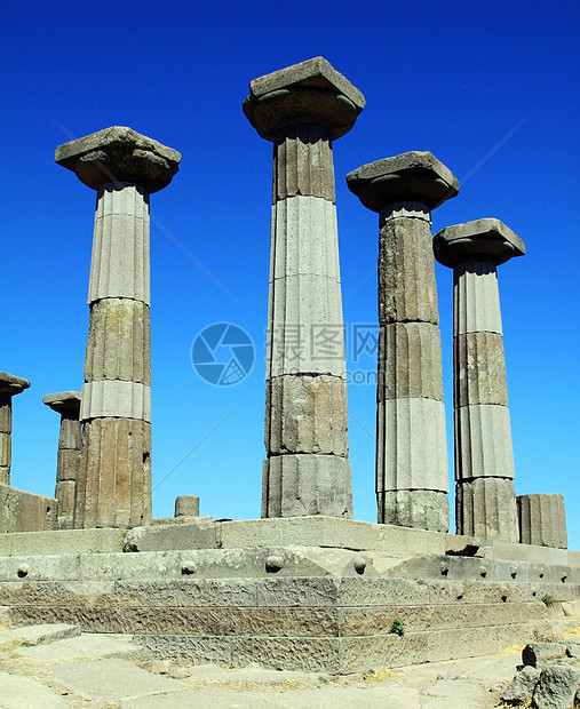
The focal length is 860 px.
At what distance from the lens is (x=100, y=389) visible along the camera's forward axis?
14.5 m

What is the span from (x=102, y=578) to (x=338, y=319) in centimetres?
483

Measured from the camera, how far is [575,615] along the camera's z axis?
53.7 feet

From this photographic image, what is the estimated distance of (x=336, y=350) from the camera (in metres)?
12.1

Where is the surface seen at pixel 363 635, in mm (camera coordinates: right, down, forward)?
(789, 3026, 9219)

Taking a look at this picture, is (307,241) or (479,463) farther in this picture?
(479,463)

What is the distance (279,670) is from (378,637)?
1.17 meters

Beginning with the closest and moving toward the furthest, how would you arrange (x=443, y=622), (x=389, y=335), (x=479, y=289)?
(x=443, y=622), (x=389, y=335), (x=479, y=289)

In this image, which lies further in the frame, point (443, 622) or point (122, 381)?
point (122, 381)

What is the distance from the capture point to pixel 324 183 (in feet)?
42.2

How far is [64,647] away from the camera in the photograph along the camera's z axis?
367 inches

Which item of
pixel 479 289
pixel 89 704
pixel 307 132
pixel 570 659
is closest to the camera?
pixel 89 704

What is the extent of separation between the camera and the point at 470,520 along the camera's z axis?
18.9 meters

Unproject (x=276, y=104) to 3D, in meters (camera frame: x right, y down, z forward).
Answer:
(-0.20, -3.73, 12.77)

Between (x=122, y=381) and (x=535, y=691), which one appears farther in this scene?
(x=122, y=381)

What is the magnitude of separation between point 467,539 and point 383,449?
2.89 meters

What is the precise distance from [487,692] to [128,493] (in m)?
7.32

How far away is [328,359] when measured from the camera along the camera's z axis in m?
12.0

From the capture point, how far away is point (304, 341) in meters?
12.0

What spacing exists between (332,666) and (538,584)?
756cm

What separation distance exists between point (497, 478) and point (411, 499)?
14.4 feet

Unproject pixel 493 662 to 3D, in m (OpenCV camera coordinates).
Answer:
(2.53, 3.83, 10.62)

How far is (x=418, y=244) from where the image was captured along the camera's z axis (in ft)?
54.6
